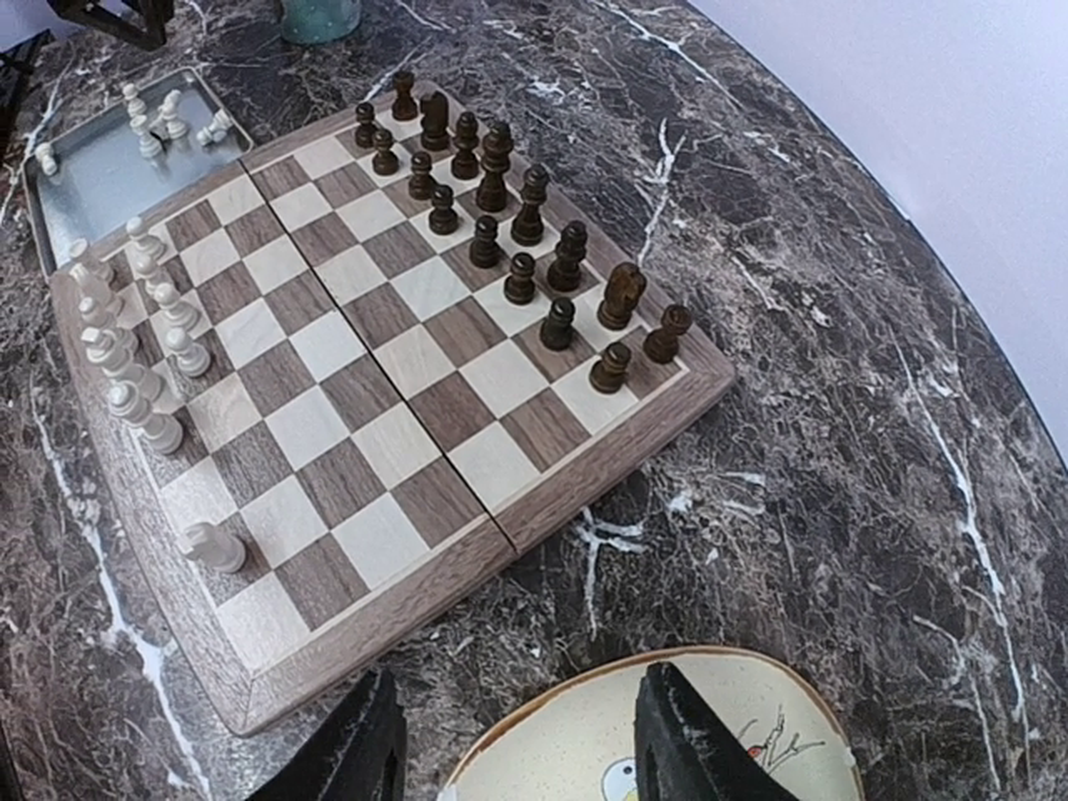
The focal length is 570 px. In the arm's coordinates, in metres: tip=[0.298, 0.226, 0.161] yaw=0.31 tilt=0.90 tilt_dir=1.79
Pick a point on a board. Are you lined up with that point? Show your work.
Board: pixel (391, 441)
Going straight down, the gripper lands at: (481, 673)
Gap right in the picture ≈ -0.042 m
Gap up in the picture ≈ 0.096 m
Picture right, in the arm's axes = (cos(yaw), sin(yaw)) = (cos(0.31), sin(0.31)) = (0.952, 0.305)
Picture up, in the arm's axes = (-sin(yaw), cos(yaw)) = (-0.305, 0.952)
Move = gap right × picture right + gap up × picture up = -0.042 × (0.952, 0.305) + 0.096 × (-0.305, 0.952) = (-0.069, 0.079) m
New position = tip + move = (0.298, 0.226) + (-0.069, 0.079) = (0.229, 0.305) m
Distance to move = √((-0.069)² + 0.079²) = 0.105 m
Lined up (within 0.02 m)? 0.105 ≥ 0.02, so no
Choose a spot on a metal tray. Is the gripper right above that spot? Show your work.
Metal tray: pixel (105, 184)
Going straight down, the gripper lands at: (481, 673)
Gap right in the picture ≈ -0.289 m
Gap up in the picture ≈ 0.292 m
Picture right, in the arm's axes = (cos(yaw), sin(yaw)) = (cos(0.31), sin(0.31)) = (0.952, 0.305)
Picture up, in the arm's axes = (-sin(yaw), cos(yaw)) = (-0.305, 0.952)
Move = gap right × picture right + gap up × picture up = -0.289 × (0.952, 0.305) + 0.292 × (-0.305, 0.952) = (-0.364, 0.190) m
New position = tip + move = (0.298, 0.226) + (-0.364, 0.190) = (-0.066, 0.416) m
Distance to move = √((-0.364)² + 0.190²) = 0.411 m
Lined up (within 0.02 m)? 0.411 ≥ 0.02, so no
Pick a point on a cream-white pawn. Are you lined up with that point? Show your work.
Cream-white pawn: pixel (209, 546)
Going straight down, the gripper lands at: (481, 673)
Gap right in the picture ≈ -0.111 m
Gap up in the picture ≈ 0.042 m
Picture right, in the arm's axes = (cos(yaw), sin(yaw)) = (cos(0.31), sin(0.31)) = (0.952, 0.305)
Picture up, in the arm's axes = (-sin(yaw), cos(yaw)) = (-0.305, 0.952)
Move = gap right × picture right + gap up × picture up = -0.111 × (0.952, 0.305) + 0.042 × (-0.305, 0.952) = (-0.118, 0.006) m
New position = tip + move = (0.298, 0.226) + (-0.118, 0.006) = (0.180, 0.232) m
Distance to move = √((-0.118)² + 0.006²) = 0.118 m
Lined up (within 0.02 m)? 0.118 ≥ 0.02, so no
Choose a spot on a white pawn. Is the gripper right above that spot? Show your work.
White pawn: pixel (127, 404)
Going straight down, the gripper lands at: (481, 673)
Gap right in the picture ≈ -0.146 m
Gap up in the picture ≈ 0.088 m
Picture right, in the arm's axes = (cos(yaw), sin(yaw)) = (cos(0.31), sin(0.31)) = (0.952, 0.305)
Picture up, in the arm's axes = (-sin(yaw), cos(yaw)) = (-0.305, 0.952)
Move = gap right × picture right + gap up × picture up = -0.146 × (0.952, 0.305) + 0.088 × (-0.305, 0.952) = (-0.166, 0.039) m
New position = tip + move = (0.298, 0.226) + (-0.166, 0.039) = (0.132, 0.265) m
Distance to move = √((-0.166)² + 0.039²) = 0.171 m
Lined up (within 0.02 m)? 0.171 ≥ 0.02, so no
